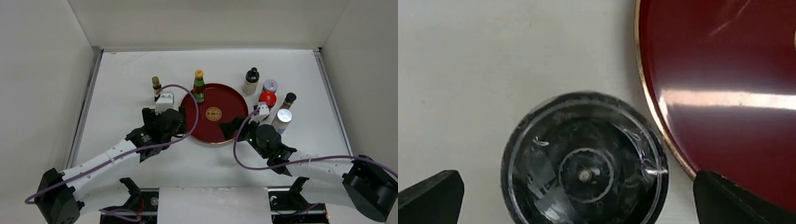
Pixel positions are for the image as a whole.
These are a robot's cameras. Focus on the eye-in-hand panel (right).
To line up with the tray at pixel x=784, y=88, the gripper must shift right.
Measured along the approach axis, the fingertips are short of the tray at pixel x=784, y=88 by 5 in.
